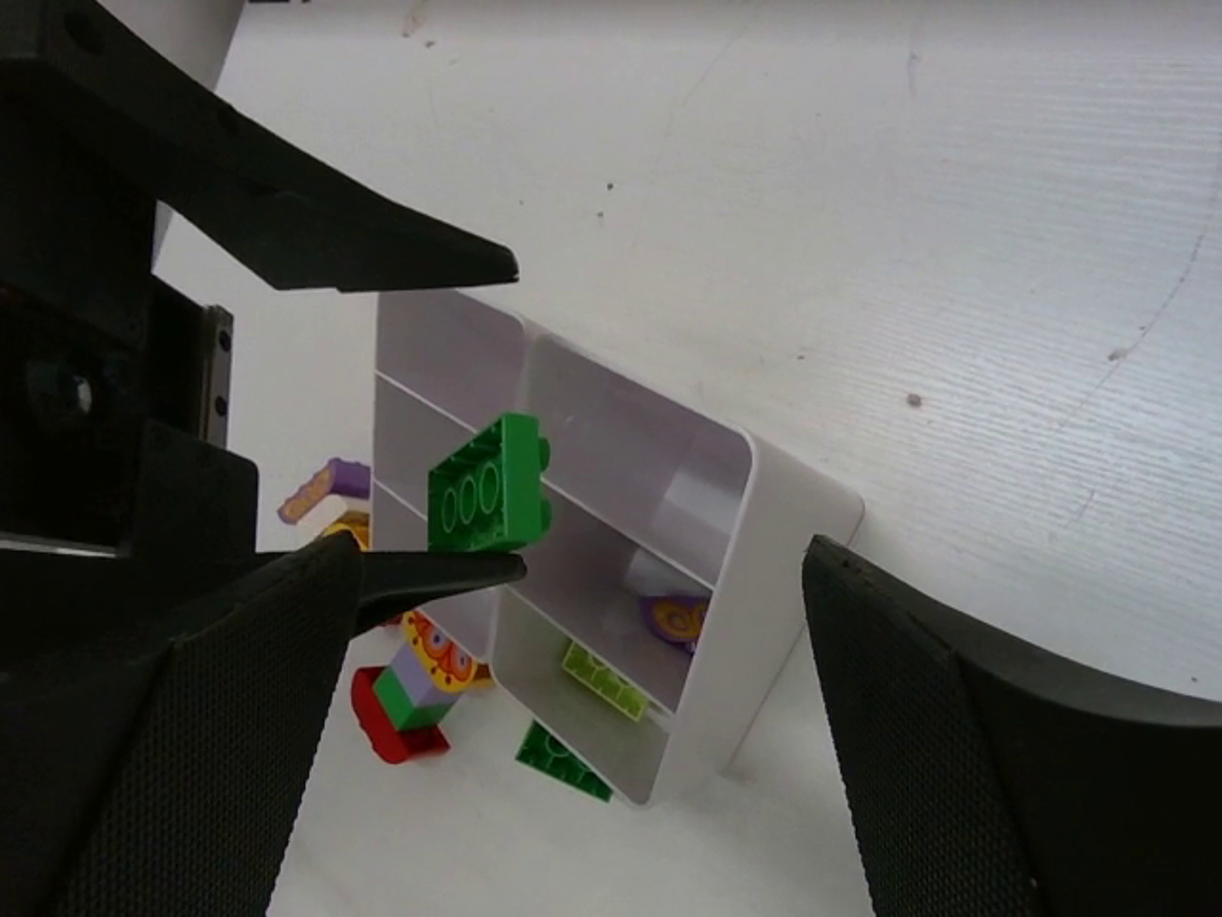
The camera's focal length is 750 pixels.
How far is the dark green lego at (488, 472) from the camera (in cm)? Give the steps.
Real size ~ 3.2 cm
Edge pixels: (488, 426), (488, 551)
Apparent size = 551 - 426 = 125 px
Distance from the camera = focal length * real size / apparent size = 750 * 3.2 / 125 = 19.2 cm
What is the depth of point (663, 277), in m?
0.396
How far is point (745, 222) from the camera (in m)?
0.375
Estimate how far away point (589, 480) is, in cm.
31.7
